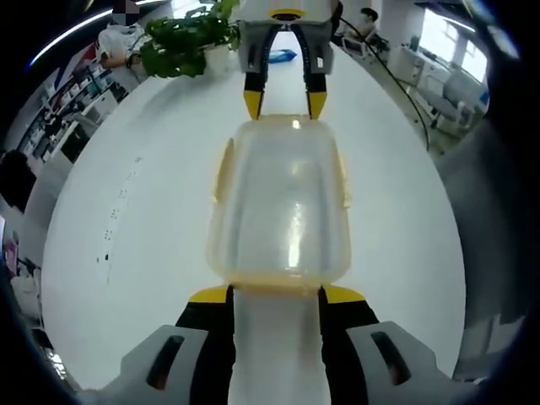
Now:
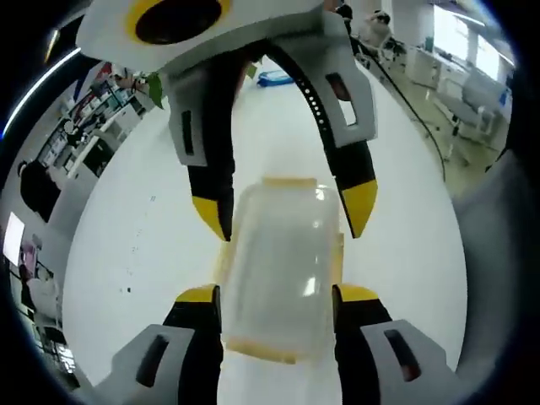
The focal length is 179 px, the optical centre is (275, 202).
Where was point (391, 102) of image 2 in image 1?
[373, 83]
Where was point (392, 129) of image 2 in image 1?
[375, 102]
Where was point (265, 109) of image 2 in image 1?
hidden
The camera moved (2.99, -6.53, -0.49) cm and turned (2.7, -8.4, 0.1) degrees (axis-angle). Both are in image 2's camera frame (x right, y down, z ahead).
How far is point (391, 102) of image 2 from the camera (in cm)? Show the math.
Match in image 1: (373, 83)
Lens distortion: too large to triangulate
Depth by eye ~ 37.2 cm
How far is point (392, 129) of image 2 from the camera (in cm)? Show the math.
Match in image 1: (375, 102)
Lens distortion: too large to triangulate
Depth by eye ~ 31.3 cm
